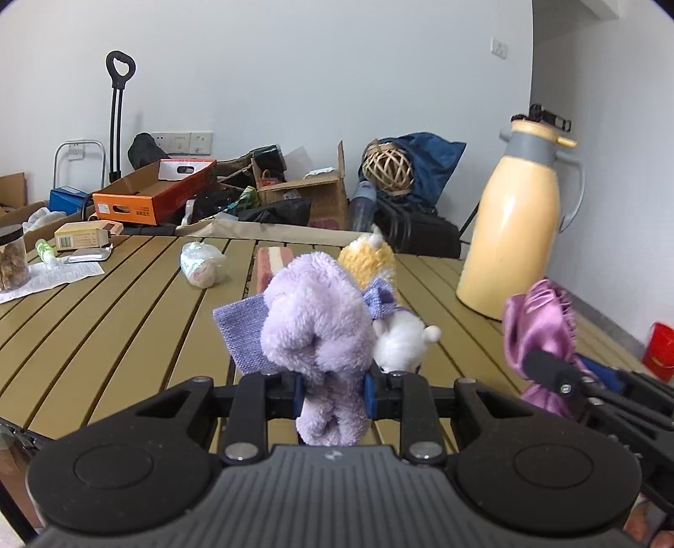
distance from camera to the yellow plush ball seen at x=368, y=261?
279 millimetres
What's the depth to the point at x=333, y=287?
117 millimetres
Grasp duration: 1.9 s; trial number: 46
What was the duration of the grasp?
1.9 s
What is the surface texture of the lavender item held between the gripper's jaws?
The lavender item has a soft, fluffy texture.
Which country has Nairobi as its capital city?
Nairobi is the capital city of Kenya.
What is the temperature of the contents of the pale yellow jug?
That cannot be determined from the photo.
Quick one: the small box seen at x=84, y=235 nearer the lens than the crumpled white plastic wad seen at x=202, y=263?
no
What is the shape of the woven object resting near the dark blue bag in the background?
The woven object is roughly spherical.
